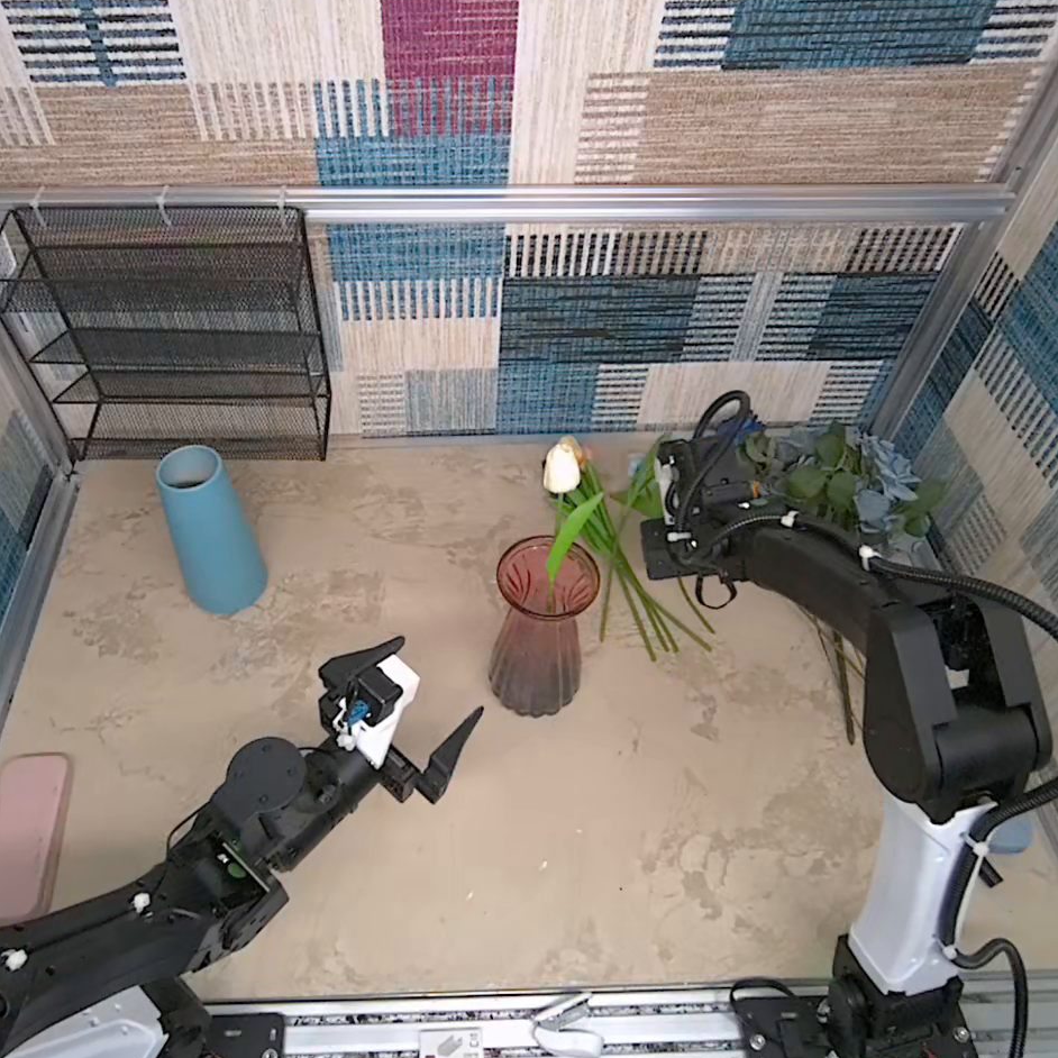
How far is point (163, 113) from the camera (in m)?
0.90
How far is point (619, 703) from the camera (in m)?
0.98
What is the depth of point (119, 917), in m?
0.54
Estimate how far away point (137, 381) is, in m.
1.18
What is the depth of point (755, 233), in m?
1.05
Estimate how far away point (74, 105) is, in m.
0.89
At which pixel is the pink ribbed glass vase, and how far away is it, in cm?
(538, 673), 102.2 cm
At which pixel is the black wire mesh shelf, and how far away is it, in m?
(151, 329), 1.124 m
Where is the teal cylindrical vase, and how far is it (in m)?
(218, 556), 0.974 m
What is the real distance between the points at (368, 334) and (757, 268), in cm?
51.0
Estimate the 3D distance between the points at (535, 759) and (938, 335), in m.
0.77
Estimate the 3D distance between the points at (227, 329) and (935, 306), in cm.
92.2
